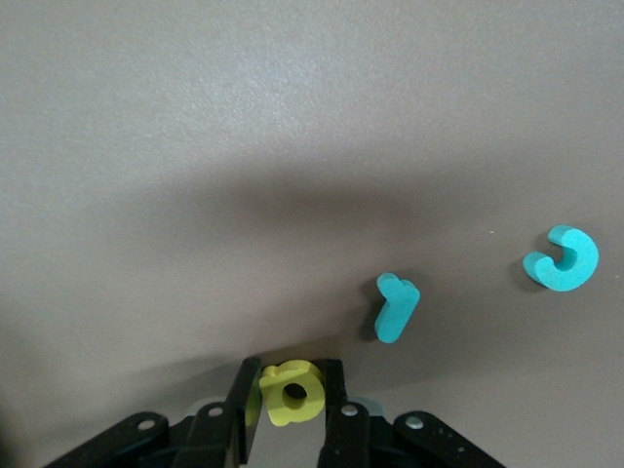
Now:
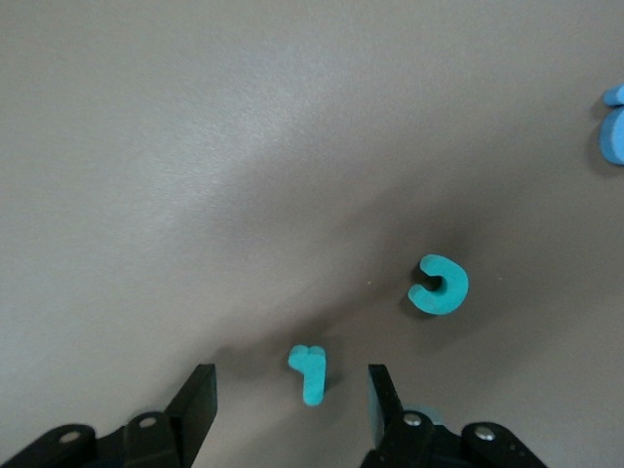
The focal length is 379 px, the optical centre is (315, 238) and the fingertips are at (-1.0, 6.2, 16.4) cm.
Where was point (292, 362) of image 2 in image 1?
[381, 285]
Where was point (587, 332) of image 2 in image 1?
out of view
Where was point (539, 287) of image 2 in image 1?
out of view
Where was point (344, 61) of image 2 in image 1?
out of view
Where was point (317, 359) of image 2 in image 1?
[410, 292]
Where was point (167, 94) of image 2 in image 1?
out of view
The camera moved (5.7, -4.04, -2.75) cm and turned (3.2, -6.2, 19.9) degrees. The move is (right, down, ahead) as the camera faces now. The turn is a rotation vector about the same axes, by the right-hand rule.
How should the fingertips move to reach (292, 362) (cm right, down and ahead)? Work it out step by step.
In image 1: (381, 285)
Lens distortion: small
With the camera's turn undone = (381, 285) rotated by (-3.2, 6.2, -19.9) degrees = (440, 274)
Shift in x = 440 - 292 = 148 px
Pixels from centre = 440 - 315 = 125 px
Depth = (focal length * move right - pixels from centre * move ahead) / shift = (379 * 5.7 - 125 * (-2.75)) / 148 = (2160.3 - (-343.75)) / 148 = 2504.05 / 148 = 16.9 cm
Right of the camera = (x - centre x) * depth / focal length = (292 - 315) * 16.9 / 379 = -1.0 cm
Down from the camera = (y - centre y) * depth / focal length = (362 - 238) * 16.9 / 379 = 5.5 cm
From the fingertips = (right, down, depth) - fingertips = (-1.0, 5.5, 16.9) - (-1.0, 6.2, 16.4) = (0.0, -0.7, 0.5) cm
Between the fingers? maybe
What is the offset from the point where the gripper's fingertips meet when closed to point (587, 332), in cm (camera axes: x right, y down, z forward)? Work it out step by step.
In image 1: out of view, so can't triangulate
Estimated depth ≈ 17.1 cm
Right of the camera = (x - centre x) * depth / focal length = (587 - 315) * 17.1 / 379 = 12.3 cm
Down from the camera = (y - centre y) * depth / focal length = (332 - 238) * 17.1 / 379 = 4.2 cm
From the fingertips = (right, down, depth) - fingertips = (12.3, 4.2, 17.1) - (-1.0, 6.2, 16.4) = (13.3, -2.0, 0.7) cm
Between the fingers? no
